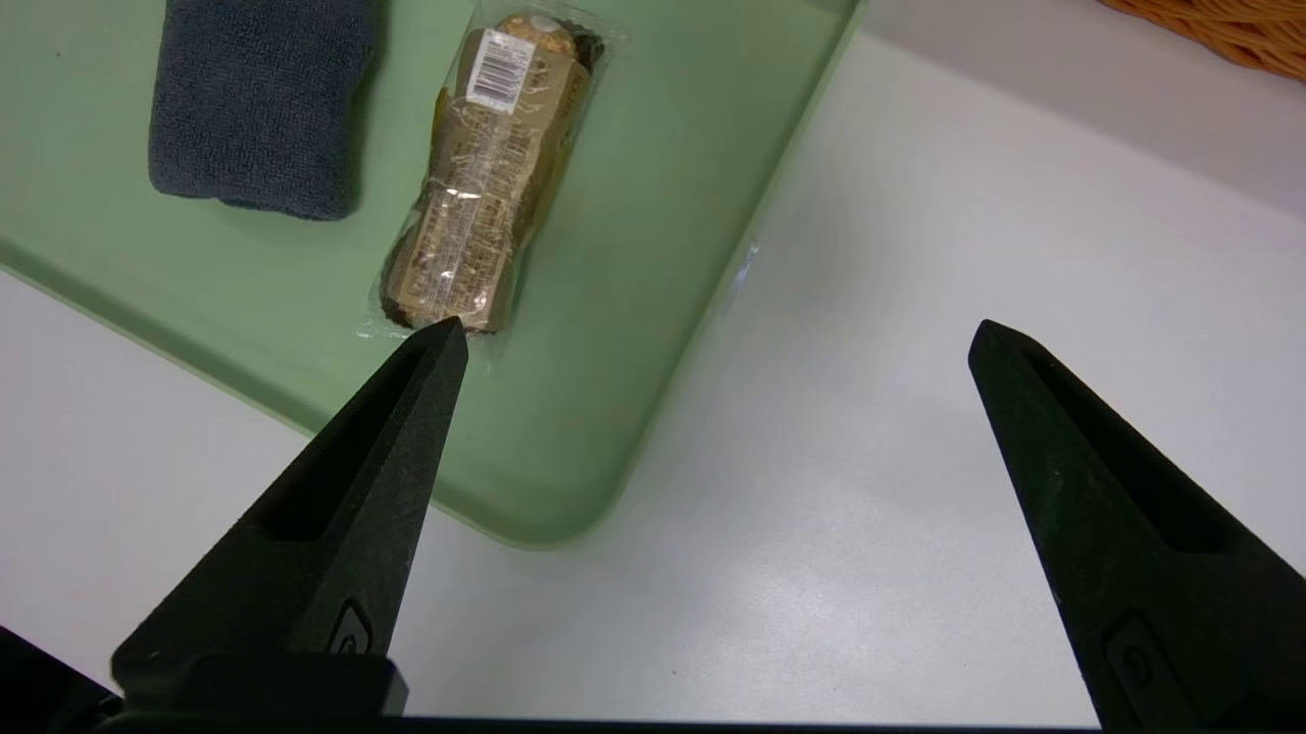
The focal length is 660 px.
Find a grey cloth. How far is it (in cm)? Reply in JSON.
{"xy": [260, 57], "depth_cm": 21.4}
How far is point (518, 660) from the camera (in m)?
0.254
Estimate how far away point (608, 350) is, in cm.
25.0
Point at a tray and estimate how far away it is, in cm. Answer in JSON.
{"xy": [233, 286], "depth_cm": 26.5}
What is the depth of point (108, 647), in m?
0.272
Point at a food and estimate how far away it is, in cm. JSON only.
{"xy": [510, 108], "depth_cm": 22.2}
